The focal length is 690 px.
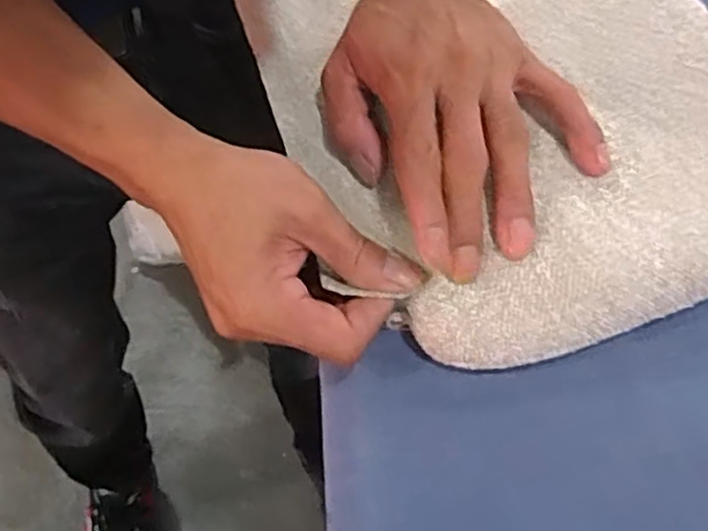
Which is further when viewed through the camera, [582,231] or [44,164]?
[44,164]

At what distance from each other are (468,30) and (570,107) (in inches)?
2.27

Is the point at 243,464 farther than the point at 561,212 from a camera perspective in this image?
Yes

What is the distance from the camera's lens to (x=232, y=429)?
1.092 m

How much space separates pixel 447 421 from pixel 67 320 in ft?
1.195

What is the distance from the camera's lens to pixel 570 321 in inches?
11.85

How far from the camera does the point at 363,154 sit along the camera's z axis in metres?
0.326

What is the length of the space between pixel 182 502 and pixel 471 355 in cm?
83.1

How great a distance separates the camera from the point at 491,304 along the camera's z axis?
11.92 inches

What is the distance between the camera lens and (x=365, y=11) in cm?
32.9

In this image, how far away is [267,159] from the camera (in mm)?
307

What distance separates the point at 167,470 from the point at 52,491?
0.176 m

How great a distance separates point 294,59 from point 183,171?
12.2 centimetres

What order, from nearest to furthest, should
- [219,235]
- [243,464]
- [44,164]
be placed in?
1. [219,235]
2. [44,164]
3. [243,464]

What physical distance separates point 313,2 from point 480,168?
7.28 inches

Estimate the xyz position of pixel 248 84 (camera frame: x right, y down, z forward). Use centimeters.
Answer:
(-8.0, -13.9, 51.5)

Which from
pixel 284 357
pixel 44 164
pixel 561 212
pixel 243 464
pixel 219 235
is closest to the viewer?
pixel 219 235

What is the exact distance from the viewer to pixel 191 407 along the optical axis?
1114 mm

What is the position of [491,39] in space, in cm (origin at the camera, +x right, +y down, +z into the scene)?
(6.4, -10.6, 32.8)

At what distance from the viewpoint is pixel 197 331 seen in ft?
3.921

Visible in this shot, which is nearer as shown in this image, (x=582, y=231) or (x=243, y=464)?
(x=582, y=231)

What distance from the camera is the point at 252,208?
0.955ft

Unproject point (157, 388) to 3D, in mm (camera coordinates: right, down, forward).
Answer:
(-325, 203, 1125)
